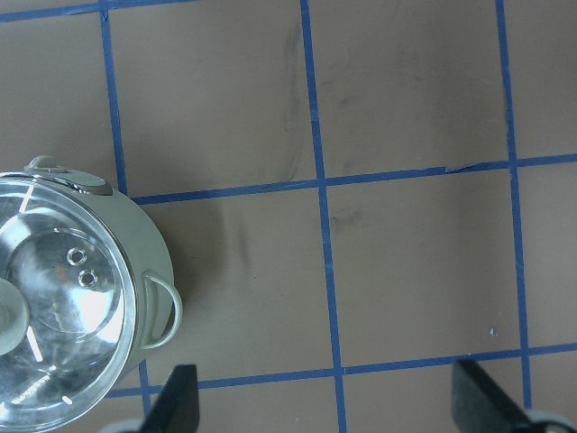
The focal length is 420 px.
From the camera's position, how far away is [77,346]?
1.416ft

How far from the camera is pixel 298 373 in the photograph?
520 millimetres

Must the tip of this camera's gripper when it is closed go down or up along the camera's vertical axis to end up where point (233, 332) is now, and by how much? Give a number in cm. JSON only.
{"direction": "down", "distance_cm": 8.7}

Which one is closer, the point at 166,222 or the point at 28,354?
the point at 28,354

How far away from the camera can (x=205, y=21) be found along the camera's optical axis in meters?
0.498

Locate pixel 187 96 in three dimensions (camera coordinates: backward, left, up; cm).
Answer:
(-50.3, 12.8, 14.2)

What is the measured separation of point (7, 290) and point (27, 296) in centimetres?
9.2

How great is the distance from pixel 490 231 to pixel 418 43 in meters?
0.244

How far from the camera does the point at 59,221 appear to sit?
442mm

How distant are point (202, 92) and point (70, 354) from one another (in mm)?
323

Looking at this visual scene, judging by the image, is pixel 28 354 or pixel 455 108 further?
pixel 455 108

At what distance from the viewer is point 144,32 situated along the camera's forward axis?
49.8cm

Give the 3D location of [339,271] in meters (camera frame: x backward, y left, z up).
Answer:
(-0.513, -0.056, -0.071)

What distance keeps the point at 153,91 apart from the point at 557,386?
0.621 meters

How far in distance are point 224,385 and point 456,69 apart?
0.480 meters

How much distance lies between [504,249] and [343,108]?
0.262 m

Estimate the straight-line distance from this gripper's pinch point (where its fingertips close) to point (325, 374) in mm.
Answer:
388

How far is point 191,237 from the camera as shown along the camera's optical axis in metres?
0.511

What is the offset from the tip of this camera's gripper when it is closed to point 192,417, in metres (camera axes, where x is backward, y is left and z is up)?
(0.023, 0.044, -0.007)

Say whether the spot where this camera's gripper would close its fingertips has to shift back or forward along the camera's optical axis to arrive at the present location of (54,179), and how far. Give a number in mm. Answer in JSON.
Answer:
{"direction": "forward", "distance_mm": 236}

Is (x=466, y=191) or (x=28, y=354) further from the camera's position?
(x=466, y=191)

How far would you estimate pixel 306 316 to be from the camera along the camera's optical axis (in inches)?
20.32

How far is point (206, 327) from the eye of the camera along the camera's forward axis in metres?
0.517

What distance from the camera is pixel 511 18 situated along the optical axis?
0.498 metres

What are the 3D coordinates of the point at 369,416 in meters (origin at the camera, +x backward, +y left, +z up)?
(-0.523, -0.094, -0.255)
